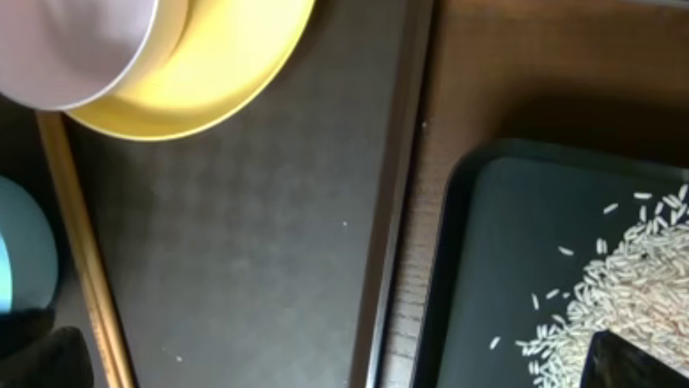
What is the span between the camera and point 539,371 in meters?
0.268

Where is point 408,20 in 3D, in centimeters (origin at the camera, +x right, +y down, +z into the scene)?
(2.9, -8.1, 26.5)

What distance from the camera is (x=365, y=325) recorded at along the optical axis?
288mm

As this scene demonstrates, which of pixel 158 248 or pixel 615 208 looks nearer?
pixel 615 208

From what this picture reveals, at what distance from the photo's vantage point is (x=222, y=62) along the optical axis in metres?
0.288

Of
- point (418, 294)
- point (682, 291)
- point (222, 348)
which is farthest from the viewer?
point (222, 348)

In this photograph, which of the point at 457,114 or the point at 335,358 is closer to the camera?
the point at 457,114

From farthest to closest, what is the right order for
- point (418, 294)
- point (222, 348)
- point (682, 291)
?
point (222, 348)
point (418, 294)
point (682, 291)

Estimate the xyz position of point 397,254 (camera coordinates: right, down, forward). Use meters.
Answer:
(0.026, 0.029, 0.281)

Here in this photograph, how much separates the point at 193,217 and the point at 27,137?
0.115 metres

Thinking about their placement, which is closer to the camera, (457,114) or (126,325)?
(457,114)

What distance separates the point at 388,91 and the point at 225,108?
8.0 centimetres

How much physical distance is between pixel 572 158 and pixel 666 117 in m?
0.041

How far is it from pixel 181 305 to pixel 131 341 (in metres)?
0.040

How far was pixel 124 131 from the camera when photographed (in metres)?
0.295

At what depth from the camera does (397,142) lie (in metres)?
0.274

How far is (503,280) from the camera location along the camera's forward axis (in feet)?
0.879

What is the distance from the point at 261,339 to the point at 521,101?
0.176 meters

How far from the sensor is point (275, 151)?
289 mm

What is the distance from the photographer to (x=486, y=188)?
0.869 ft

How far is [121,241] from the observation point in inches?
12.56

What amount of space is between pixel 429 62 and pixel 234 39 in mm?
98

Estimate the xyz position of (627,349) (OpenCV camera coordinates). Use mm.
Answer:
(42, 23, 87)
